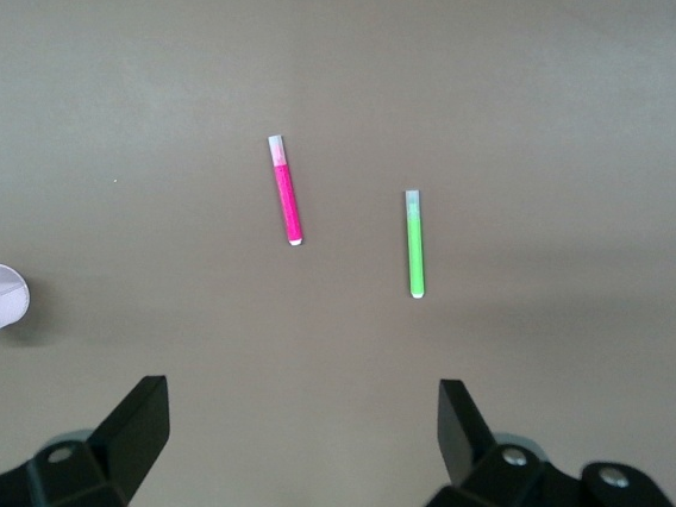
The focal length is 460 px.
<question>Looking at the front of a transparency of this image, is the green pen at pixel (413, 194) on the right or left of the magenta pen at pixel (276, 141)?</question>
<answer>right</answer>
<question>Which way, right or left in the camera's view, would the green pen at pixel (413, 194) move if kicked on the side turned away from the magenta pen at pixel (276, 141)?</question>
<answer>left</answer>
